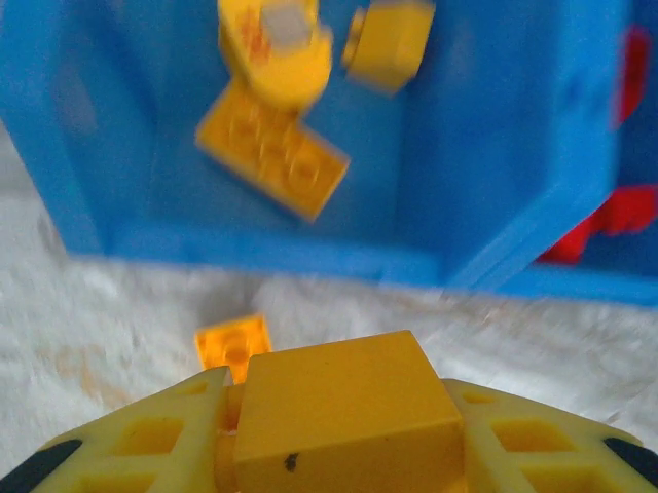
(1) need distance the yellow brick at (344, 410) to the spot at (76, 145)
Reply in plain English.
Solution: A straight line from the yellow brick at (344, 410) to the spot at (76, 145) would be 9.8 cm long.
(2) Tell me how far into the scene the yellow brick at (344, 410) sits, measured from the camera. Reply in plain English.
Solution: The range from the camera to the yellow brick at (344, 410) is 7.0 cm.
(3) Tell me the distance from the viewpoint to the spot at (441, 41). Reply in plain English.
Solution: The spot at (441, 41) lies at roughly 18.6 cm from the camera.
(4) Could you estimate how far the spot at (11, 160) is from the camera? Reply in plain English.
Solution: The spot at (11, 160) appears at a camera distance of 17.8 cm.
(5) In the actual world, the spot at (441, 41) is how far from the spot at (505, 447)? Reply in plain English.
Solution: The distance separating the spot at (441, 41) and the spot at (505, 447) is roughly 17.7 cm.
